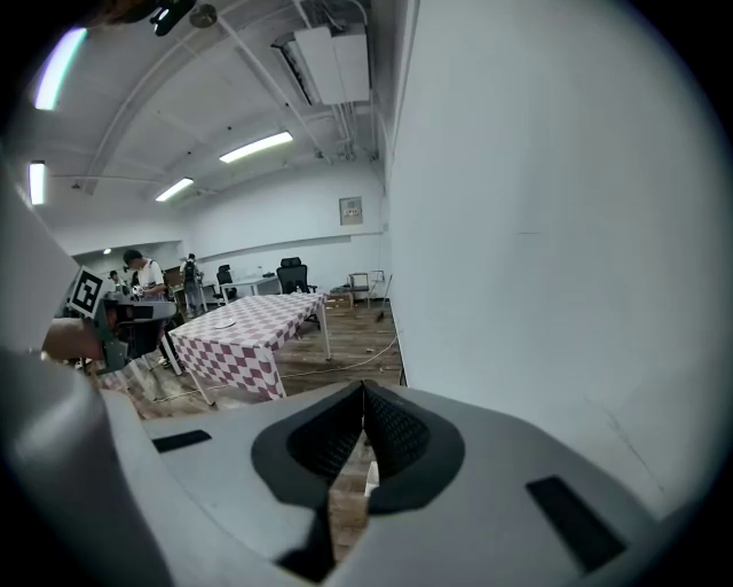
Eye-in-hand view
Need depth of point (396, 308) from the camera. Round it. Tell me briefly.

The depth at point (396, 308) is 2.3 m.

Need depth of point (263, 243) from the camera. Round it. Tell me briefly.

The depth at point (263, 243) is 3.5 m.

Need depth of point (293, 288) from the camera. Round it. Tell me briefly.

The depth at point (293, 288) is 2.7 m.

